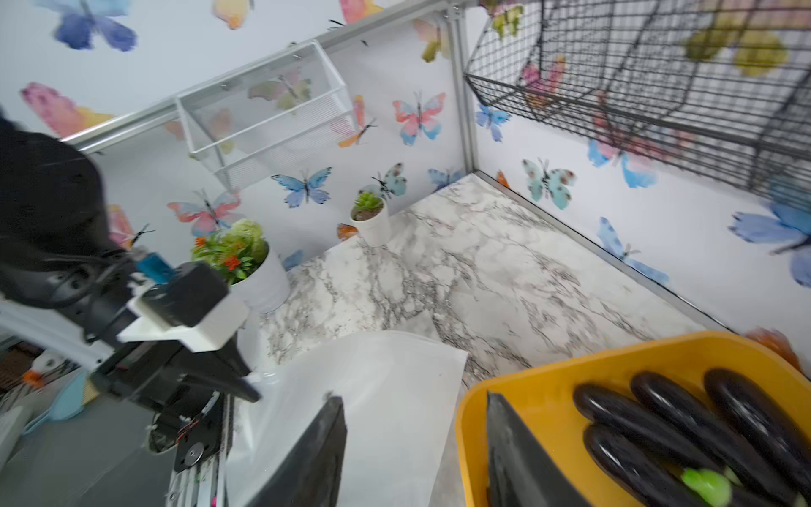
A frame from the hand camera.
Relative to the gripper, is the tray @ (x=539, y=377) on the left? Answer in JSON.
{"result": false}
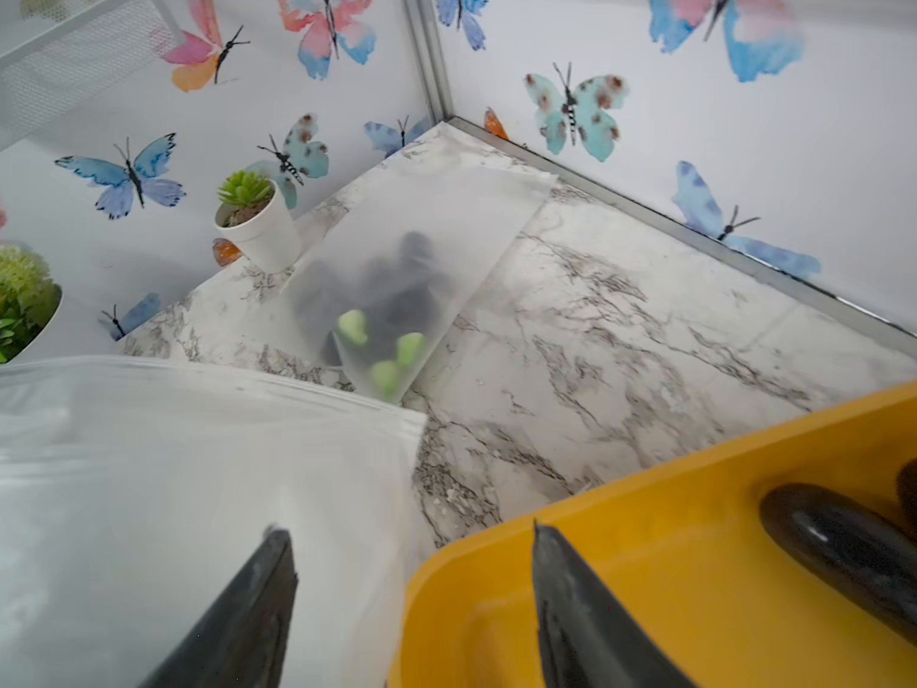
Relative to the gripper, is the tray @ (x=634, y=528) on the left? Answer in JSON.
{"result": false}
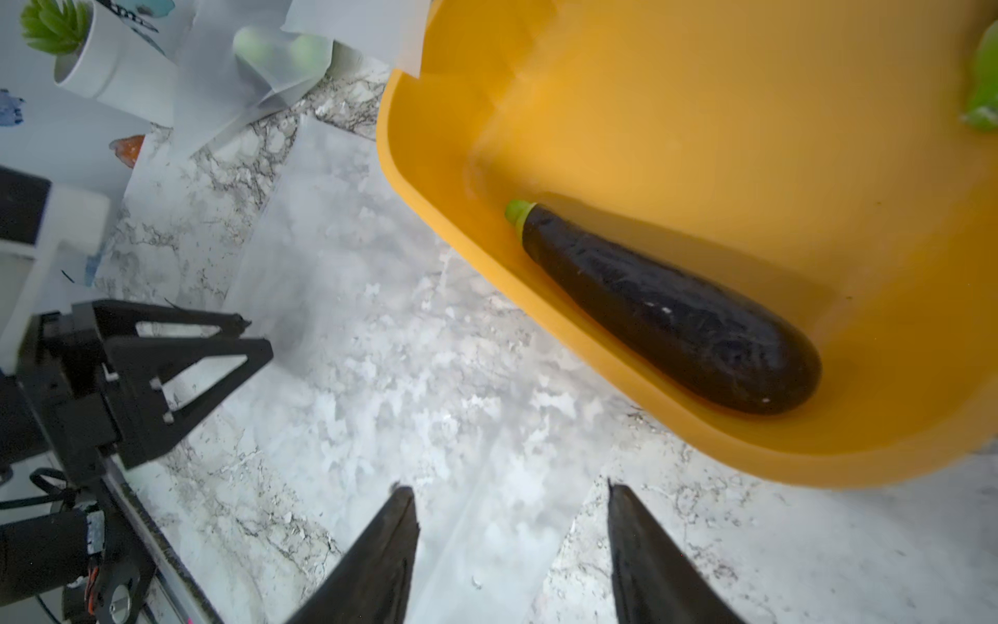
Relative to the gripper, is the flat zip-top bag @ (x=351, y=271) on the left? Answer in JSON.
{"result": true}
